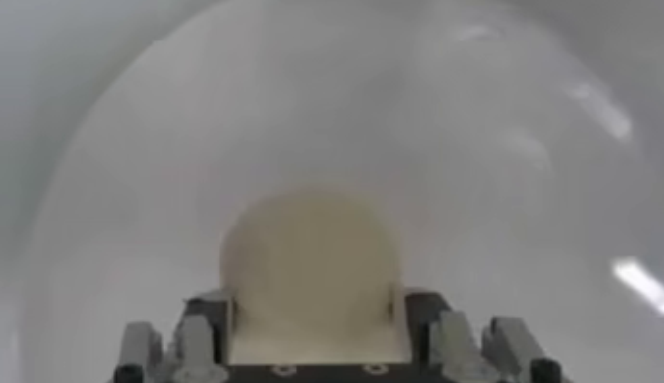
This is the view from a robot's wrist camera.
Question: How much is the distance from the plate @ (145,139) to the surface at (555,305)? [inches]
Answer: ~8.8 inches

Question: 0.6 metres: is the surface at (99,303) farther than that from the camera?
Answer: no

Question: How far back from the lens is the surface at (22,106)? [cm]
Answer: ~28.1 centimetres

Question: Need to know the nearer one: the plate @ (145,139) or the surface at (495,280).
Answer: the plate @ (145,139)

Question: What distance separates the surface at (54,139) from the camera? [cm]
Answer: ~28.5 centimetres

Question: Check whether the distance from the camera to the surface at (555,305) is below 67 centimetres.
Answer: yes

